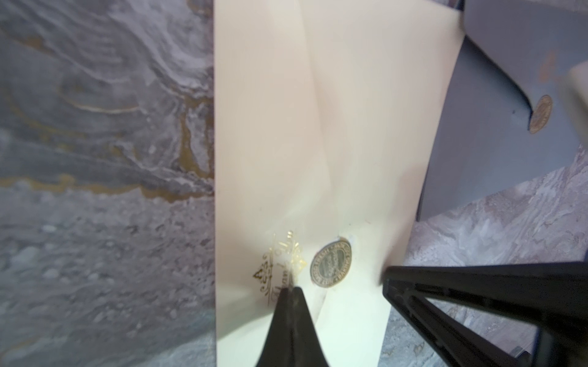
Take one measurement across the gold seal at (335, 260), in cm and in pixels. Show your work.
Actual span ≈ 2.5 cm
Edges: (312, 281), (351, 247)
Apparent span = √((351 - 312)² + (281 - 247)²) = 52 px
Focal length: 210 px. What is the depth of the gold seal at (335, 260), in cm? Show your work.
Distance = focal length × actual span / apparent span = 210 × 2.5 / 52 = 10.1 cm
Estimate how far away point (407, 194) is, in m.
0.114
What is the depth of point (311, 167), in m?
0.084
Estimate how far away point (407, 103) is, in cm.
9.5
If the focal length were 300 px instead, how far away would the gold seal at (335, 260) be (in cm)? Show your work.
Distance = focal length × actual span / apparent span = 300 × 2.5 / 52 = 14.4 cm
